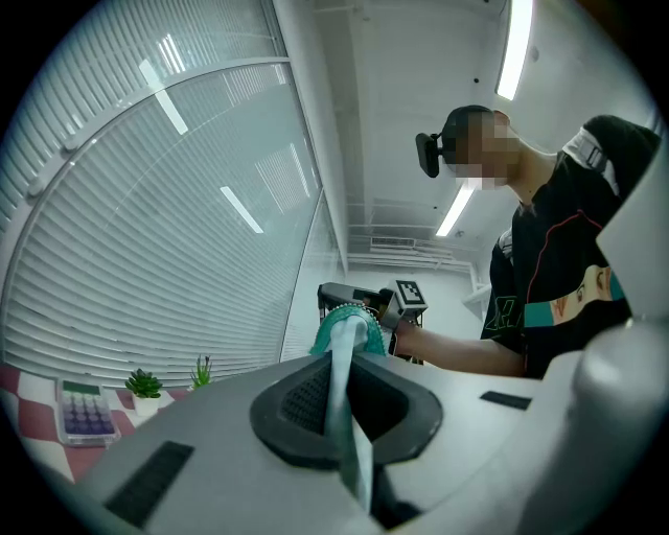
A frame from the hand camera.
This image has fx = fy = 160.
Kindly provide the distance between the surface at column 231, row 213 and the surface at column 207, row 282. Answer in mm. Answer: Roughly 259 millimeters
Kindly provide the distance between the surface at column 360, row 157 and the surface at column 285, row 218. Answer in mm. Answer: Roughly 1913 millimeters
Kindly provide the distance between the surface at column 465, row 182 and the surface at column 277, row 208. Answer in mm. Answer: Roughly 2091 millimeters
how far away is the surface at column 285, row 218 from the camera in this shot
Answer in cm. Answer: Roughly 87.2 centimeters
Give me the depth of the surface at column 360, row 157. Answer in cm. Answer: Roughly 204.2 centimeters
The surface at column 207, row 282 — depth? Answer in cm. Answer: Roughly 42.5 centimeters
